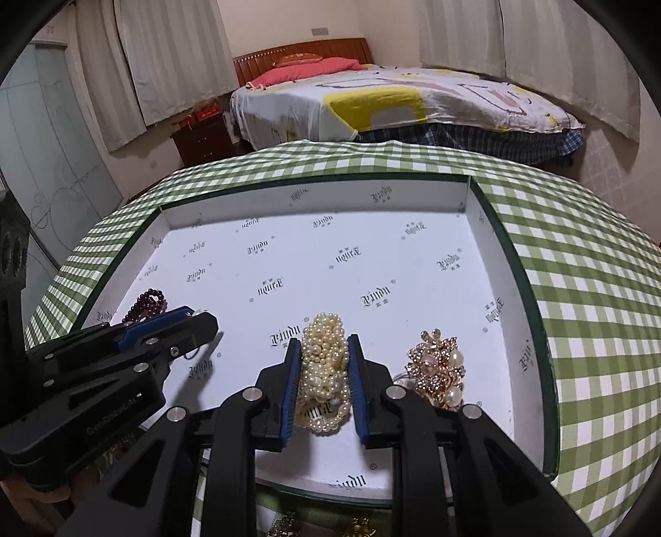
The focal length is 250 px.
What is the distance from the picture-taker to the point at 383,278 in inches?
6.35

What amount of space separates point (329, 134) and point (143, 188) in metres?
2.491

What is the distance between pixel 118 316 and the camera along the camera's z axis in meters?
0.188

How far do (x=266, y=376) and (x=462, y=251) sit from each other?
0.155 meters

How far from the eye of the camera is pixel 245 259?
200mm

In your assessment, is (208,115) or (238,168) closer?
(238,168)

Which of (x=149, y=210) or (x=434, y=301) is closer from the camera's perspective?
(x=434, y=301)

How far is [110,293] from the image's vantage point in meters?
0.187

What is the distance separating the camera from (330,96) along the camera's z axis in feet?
1.234

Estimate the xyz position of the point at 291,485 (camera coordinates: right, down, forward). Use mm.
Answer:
(-14, 95, 90)

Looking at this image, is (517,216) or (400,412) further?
(517,216)

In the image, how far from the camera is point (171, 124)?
5.465 ft

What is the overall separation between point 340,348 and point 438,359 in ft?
0.155

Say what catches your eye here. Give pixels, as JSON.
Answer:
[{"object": "pearl bracelet", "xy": [324, 372]}]

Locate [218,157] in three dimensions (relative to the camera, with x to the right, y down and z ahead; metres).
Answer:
(-0.877, -1.066, 1.828)

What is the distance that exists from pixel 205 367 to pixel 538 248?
0.268m

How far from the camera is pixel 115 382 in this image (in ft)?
0.204

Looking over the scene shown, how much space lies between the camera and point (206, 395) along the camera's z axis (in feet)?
0.419
